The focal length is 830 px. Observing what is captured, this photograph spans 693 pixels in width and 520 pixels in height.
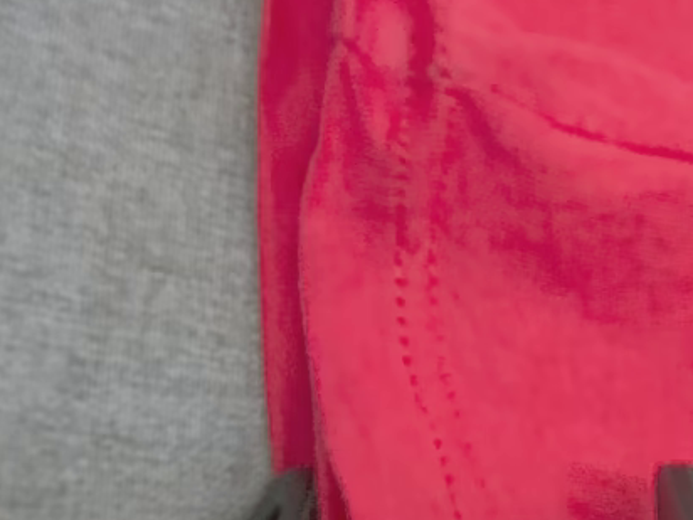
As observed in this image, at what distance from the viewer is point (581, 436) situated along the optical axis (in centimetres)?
10.2

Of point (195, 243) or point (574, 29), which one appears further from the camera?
point (574, 29)

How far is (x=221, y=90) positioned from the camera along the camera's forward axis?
11.0 centimetres

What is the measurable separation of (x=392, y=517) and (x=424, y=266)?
3.1 centimetres

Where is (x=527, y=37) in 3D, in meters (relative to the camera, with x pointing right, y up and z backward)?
(0.024, 0.029, -0.110)

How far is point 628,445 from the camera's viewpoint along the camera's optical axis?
0.103m

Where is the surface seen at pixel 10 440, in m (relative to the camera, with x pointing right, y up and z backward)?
(-0.033, -0.018, -0.089)

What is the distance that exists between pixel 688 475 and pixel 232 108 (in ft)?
0.231

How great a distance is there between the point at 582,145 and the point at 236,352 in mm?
50

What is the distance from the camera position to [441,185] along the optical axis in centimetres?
10.4

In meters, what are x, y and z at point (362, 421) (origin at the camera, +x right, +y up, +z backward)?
(0.002, -0.018, -0.094)

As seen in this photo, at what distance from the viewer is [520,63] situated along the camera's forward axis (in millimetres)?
107

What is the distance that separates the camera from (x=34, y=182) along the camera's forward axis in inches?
3.89

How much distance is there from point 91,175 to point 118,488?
35mm

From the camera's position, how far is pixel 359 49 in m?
0.106

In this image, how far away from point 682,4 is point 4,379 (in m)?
0.117

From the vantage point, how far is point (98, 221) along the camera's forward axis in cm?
9.9

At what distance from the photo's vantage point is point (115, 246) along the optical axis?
9.9 cm

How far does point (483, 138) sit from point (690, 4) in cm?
6.2
